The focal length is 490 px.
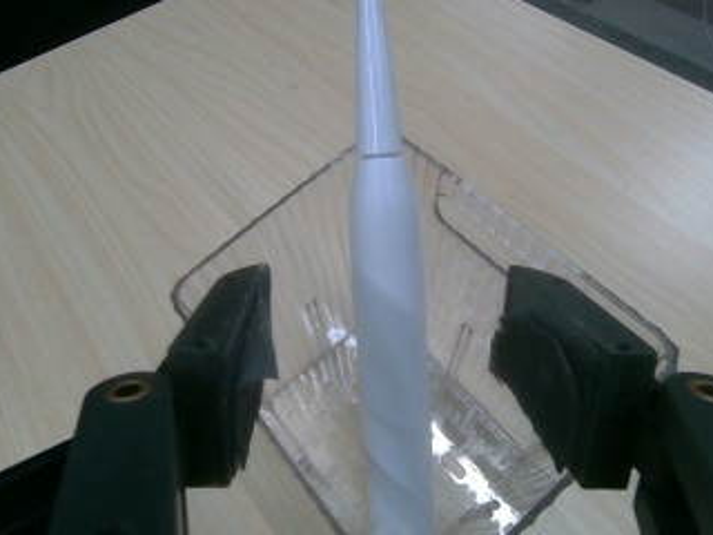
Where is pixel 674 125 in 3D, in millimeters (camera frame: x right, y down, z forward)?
(207, -92, 319)

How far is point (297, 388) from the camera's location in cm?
23.6

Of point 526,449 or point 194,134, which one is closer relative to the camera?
point 526,449

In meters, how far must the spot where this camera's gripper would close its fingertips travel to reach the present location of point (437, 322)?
0.103

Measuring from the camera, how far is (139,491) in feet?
0.163

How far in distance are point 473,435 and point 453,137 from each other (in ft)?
0.633

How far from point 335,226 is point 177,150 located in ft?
0.662

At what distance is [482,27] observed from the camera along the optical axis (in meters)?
0.385

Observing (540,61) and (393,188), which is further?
(540,61)

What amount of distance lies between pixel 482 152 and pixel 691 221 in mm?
125

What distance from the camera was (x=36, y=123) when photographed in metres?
0.355

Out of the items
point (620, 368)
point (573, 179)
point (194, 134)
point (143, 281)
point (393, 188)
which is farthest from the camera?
point (194, 134)

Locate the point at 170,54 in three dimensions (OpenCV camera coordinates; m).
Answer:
(-0.153, -0.175, 0.391)

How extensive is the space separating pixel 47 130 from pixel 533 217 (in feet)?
1.135

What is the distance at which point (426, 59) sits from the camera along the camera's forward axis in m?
0.369

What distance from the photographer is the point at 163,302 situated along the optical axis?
266 mm

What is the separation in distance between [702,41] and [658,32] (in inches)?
4.32

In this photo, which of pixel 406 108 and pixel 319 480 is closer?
pixel 319 480

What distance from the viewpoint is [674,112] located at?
32.6cm

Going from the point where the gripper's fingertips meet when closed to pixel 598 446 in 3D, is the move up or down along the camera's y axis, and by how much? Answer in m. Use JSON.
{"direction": "down", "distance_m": 0.020}

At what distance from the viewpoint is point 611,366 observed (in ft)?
0.229

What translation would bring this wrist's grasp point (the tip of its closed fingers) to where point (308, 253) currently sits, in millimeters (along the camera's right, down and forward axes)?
(-23, -12, 67)

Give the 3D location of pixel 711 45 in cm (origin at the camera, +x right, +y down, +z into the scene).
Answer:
(93.5, -58.5, 129.4)

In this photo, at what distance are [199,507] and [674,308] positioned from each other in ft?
0.818

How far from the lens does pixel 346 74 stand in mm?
364

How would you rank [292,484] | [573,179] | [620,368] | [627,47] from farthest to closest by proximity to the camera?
[627,47] > [573,179] > [292,484] > [620,368]

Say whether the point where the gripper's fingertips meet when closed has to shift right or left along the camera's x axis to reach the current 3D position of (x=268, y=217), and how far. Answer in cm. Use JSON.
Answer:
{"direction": "left", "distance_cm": 3.4}
